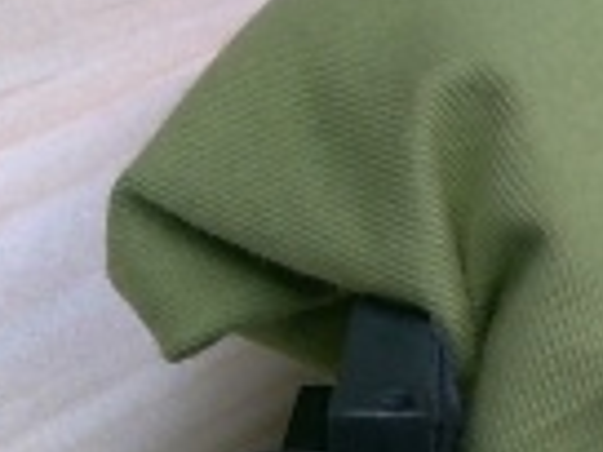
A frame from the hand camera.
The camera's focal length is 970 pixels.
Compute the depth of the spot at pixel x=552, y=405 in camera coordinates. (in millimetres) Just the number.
80

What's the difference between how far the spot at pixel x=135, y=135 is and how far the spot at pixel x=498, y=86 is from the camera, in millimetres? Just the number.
78

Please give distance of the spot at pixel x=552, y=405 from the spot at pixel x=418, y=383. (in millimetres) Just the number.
12

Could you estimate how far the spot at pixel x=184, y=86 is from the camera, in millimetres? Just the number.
175

